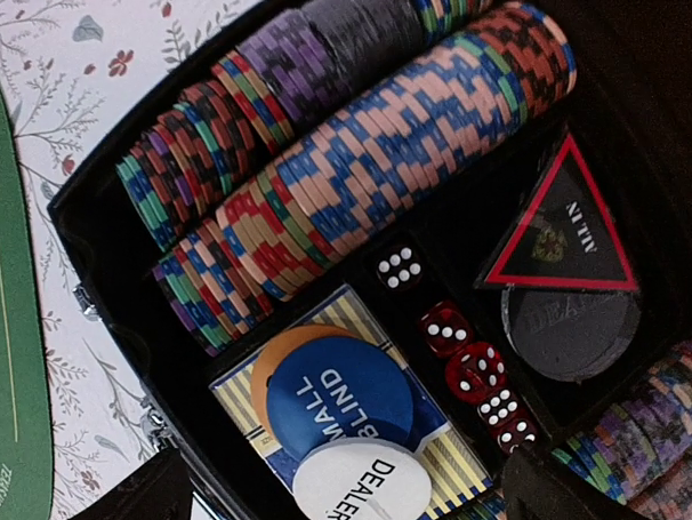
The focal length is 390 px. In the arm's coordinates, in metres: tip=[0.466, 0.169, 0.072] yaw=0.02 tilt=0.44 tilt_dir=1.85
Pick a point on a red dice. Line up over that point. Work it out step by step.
Red dice: pixel (448, 332)
Going straight down, the gripper lands at: (354, 440)
Error right in the picture ~ 0.030 m
Error up in the picture ~ 0.030 m
Picture right, in the arm's axes = (cos(yaw), sin(yaw)) = (cos(0.02), sin(0.02)) = (1.000, 0.020)
Picture up, in the arm's axes = (-sin(yaw), cos(yaw)) = (-0.020, 1.000)
Move = error right * picture right + error up * picture up = 0.030 * (1.000, 0.020) + 0.030 * (-0.020, 1.000) = (0.029, 0.031) m
New position = tip + move = (0.466, 0.169) + (0.029, 0.031) = (0.495, 0.200) m
Distance to move = sqrt(0.029**2 + 0.031**2) = 0.042 m
Lined up already (within 0.02 m)? 0.042 >= 0.02, so no
